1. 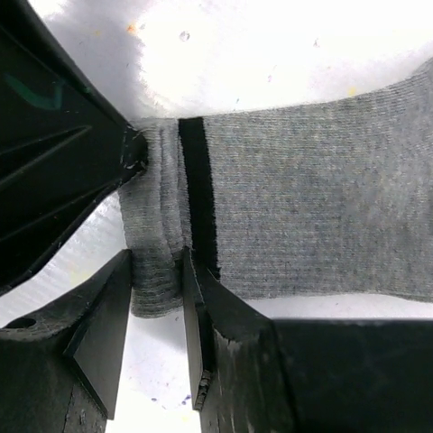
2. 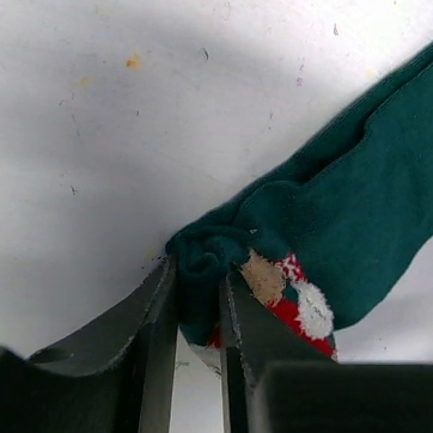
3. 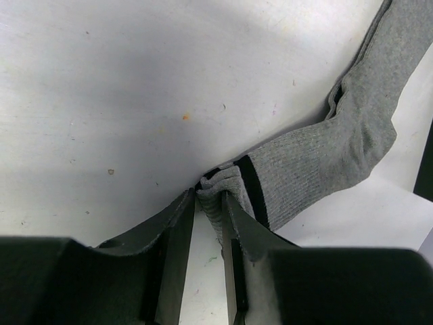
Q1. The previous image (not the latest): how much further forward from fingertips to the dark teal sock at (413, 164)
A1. Around 2.2 inches to go.

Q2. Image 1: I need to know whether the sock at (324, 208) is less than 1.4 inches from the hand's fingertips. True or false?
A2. false

